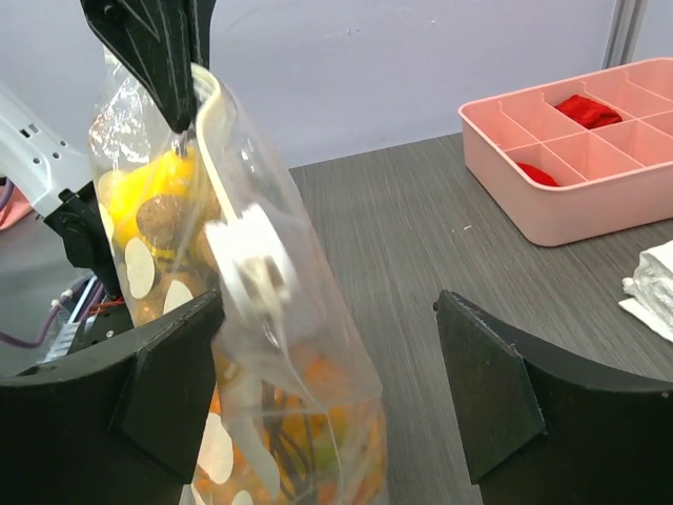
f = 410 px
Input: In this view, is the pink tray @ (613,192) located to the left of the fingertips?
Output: No.
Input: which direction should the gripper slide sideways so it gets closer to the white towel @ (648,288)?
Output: Right.
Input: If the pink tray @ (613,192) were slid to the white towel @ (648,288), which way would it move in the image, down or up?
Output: Down.
